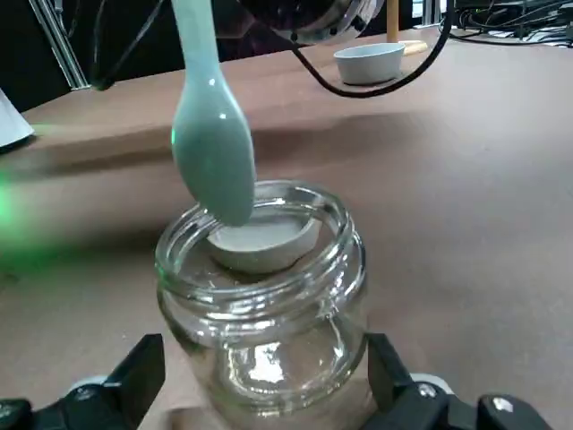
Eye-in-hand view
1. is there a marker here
no
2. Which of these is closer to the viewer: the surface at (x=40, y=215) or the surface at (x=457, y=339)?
the surface at (x=457, y=339)
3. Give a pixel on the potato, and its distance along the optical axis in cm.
no potato in view
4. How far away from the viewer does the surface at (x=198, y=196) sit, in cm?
15.9 cm
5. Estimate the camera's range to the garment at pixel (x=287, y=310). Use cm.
not in view
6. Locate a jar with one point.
(x=269, y=358)
